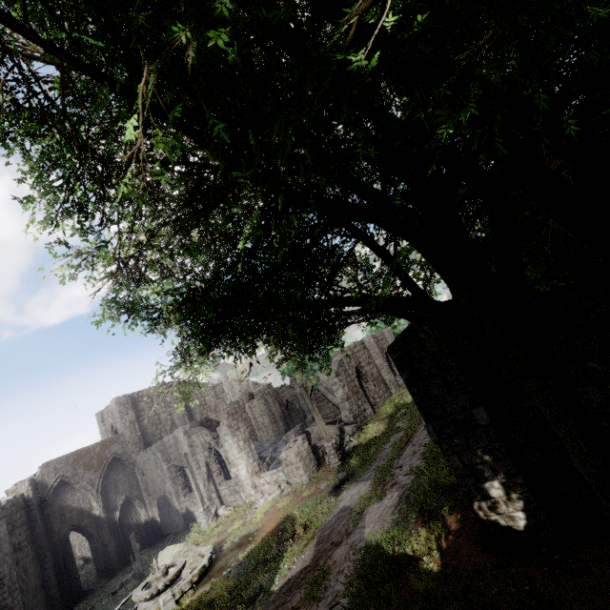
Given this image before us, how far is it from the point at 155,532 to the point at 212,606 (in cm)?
2313

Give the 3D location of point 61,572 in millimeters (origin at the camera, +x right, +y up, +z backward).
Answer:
(-17354, -19052, -21734)

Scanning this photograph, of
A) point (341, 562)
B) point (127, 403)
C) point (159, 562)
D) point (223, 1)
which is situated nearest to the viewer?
point (223, 1)

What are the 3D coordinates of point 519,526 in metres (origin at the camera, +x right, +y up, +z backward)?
(4.33, -4.47, -6.15)

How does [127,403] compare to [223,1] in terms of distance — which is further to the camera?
[127,403]

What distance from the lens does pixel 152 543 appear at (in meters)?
26.1

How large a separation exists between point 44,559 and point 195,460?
11638 mm

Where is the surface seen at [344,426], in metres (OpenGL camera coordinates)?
(2.73, -8.38, -21.03)

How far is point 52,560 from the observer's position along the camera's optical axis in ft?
70.6

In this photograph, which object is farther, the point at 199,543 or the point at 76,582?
the point at 76,582

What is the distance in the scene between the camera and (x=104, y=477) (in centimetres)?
2647

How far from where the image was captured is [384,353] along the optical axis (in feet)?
102

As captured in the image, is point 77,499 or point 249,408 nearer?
point 77,499

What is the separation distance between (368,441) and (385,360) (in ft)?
44.6

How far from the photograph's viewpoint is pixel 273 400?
37.2 m

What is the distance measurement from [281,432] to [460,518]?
3100 cm

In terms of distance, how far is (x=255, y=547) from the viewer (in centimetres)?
1214

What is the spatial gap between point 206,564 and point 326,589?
721cm

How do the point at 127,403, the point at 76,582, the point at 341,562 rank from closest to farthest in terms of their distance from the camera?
the point at 341,562 → the point at 76,582 → the point at 127,403

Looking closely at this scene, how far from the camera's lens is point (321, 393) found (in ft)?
108

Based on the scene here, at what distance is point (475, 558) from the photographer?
6.41 metres

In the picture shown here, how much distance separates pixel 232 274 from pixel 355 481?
12929 mm

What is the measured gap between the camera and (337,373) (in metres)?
23.9
